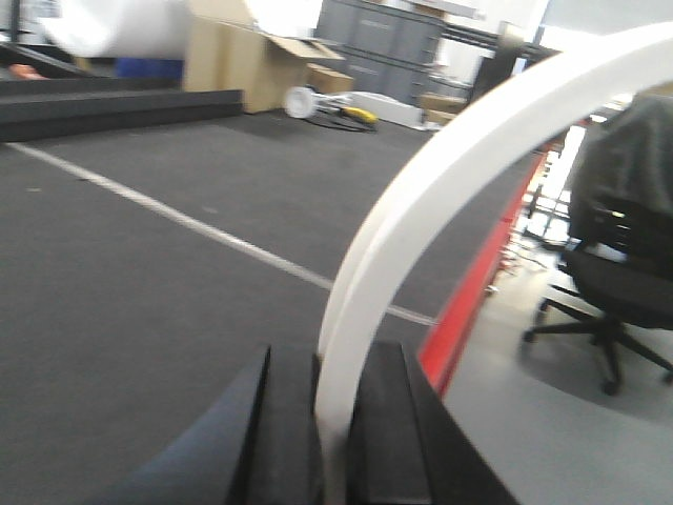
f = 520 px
**Question:** In this picture, how far from the camera is the point at (290, 307)?
**Answer:** 72.7 cm.

**Question:** In this picture, how far from the camera is the cardboard box at pixel (253, 63)?
**Answer:** 162.5 cm.

**Question:** In this picture, how far from the camera is the point at (368, 153)?
**Answer:** 162.2 cm.

**Question:** In this picture, how far from the camera is the point at (155, 226)?
**Answer:** 86.2 cm.

**Question:** In this picture, how far from the camera is the point at (659, 29)?
**Answer:** 8.7 cm.

